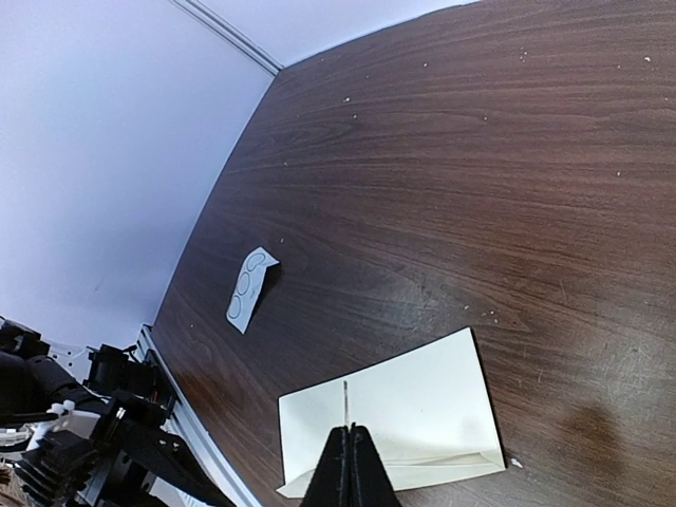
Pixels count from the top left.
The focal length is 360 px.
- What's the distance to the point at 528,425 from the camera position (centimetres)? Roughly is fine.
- 20 cm.
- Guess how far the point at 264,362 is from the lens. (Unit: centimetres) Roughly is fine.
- 40 cm.
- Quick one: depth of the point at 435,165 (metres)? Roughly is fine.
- 0.35 m.
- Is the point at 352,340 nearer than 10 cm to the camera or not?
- No.
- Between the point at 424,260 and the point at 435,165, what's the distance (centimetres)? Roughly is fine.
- 10 cm.
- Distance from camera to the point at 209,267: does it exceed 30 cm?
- Yes.
